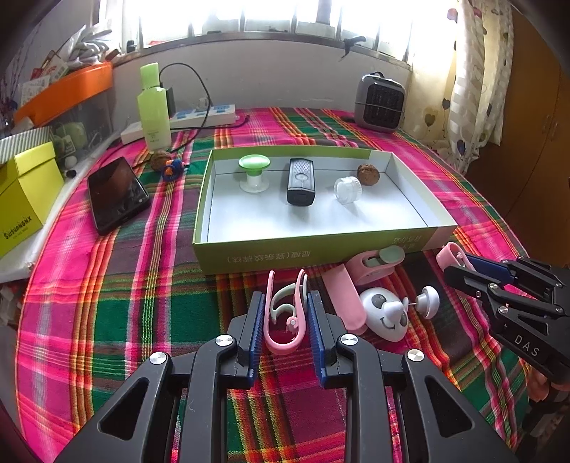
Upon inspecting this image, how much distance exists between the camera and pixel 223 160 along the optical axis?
23.8 cm

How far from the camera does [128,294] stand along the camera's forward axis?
14.3cm

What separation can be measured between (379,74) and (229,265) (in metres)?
0.55

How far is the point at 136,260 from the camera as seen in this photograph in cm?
16.5

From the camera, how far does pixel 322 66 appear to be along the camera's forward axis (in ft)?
1.59

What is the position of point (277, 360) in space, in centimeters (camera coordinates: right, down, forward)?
(-0.5, 7.5, 12.5)

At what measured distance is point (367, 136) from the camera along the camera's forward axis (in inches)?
15.56

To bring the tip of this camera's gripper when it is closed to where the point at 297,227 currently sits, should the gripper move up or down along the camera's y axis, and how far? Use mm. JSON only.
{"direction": "up", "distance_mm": 48}

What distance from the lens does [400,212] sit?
23.0 centimetres

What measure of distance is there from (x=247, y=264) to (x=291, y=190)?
3.41 inches

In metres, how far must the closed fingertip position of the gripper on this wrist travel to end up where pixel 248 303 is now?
0.03

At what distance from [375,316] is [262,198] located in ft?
0.52

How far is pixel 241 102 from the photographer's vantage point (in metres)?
0.52

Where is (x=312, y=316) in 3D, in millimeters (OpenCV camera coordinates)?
(13, 34, 96)

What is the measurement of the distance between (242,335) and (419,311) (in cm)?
13.8

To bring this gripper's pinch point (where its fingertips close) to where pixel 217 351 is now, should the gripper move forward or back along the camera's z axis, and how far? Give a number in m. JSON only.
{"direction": "back", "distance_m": 0.057}

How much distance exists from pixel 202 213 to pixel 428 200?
238 mm

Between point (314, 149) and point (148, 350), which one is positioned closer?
point (148, 350)

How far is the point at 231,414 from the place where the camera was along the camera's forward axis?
0.10 meters

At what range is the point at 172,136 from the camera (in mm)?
351

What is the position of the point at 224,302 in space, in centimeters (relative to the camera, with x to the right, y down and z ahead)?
(-4.4, 4.3, 14.9)

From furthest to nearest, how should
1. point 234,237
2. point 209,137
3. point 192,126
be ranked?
point 192,126
point 209,137
point 234,237

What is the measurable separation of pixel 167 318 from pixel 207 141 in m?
0.29

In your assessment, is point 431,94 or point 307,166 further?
point 431,94

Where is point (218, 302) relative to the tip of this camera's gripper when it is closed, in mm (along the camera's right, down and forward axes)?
(-47, 9, 18)

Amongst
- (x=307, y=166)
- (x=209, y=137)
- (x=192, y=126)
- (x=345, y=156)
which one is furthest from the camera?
(x=192, y=126)
